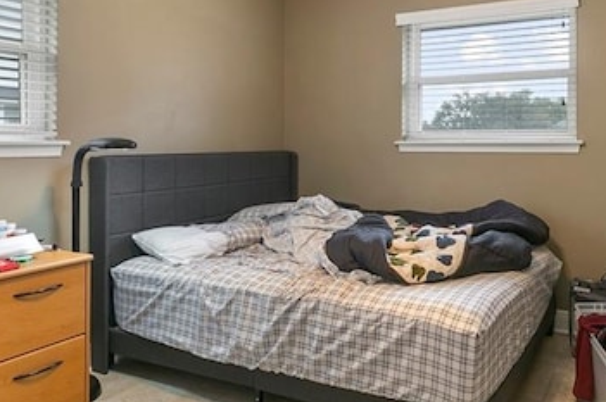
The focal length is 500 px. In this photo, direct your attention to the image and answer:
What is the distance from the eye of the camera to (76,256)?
244 cm

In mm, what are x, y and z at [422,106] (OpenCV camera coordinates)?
(904, -719, 3678)

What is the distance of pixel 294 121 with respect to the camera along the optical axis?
14.2ft

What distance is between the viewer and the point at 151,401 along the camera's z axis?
2.68 meters

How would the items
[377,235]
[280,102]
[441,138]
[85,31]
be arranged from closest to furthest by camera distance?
[377,235] < [85,31] < [441,138] < [280,102]

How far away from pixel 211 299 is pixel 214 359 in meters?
0.28

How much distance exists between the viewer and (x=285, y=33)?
427 centimetres

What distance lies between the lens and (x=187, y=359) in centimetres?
267

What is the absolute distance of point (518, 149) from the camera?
3.18m

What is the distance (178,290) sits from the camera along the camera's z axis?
104 inches

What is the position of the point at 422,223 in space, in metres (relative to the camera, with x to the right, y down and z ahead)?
(0.82, 0.15, 3.39)

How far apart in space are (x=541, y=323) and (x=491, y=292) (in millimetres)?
776

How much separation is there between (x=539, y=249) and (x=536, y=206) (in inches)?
15.3

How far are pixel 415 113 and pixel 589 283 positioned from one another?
5.56 feet

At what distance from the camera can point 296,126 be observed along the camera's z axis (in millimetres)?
4309

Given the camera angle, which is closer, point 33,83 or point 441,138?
point 33,83

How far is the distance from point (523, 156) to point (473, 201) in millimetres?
479

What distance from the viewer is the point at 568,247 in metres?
3.07

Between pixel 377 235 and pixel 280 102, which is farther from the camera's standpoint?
pixel 280 102

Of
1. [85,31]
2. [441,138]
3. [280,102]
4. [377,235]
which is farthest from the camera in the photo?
[280,102]

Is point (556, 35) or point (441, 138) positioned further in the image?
point (441, 138)

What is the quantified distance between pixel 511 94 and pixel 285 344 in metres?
2.22

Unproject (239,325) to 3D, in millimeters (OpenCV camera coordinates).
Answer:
(-262, 542, 2434)
